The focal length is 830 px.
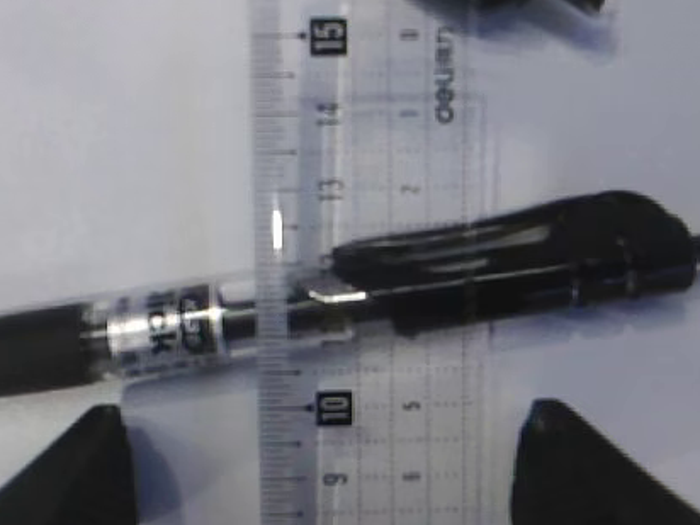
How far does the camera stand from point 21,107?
4.91 inches

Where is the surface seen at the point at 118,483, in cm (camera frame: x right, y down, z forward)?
(-3.0, 2.9, 10.9)

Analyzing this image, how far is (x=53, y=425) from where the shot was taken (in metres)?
0.125

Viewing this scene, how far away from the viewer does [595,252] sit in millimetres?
118

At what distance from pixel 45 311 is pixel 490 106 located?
72 millimetres

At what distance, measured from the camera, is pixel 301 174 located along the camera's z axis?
0.413 feet

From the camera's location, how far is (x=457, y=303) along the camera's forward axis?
0.119m

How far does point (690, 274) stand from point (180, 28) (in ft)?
0.271

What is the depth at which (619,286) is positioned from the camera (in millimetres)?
120

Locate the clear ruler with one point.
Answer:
[369,301]

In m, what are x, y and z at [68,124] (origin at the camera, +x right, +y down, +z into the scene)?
(-0.042, -0.021, 0.125)

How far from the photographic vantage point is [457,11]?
4.98 inches

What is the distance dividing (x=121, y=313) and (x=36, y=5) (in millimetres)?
49

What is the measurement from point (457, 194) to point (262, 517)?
57 mm

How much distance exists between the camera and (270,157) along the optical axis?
0.126m
